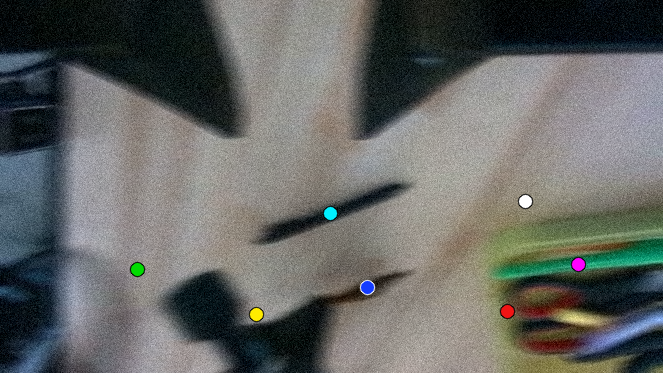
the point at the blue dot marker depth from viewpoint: 0.305 m.
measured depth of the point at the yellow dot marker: 0.354 m.
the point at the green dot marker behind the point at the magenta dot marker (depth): 0.148 m.
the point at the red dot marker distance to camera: 0.276 m.
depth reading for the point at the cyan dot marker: 0.283 m.
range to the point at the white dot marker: 0.243 m.
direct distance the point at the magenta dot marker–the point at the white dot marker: 0.054 m.
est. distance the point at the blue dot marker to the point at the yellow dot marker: 0.129 m.
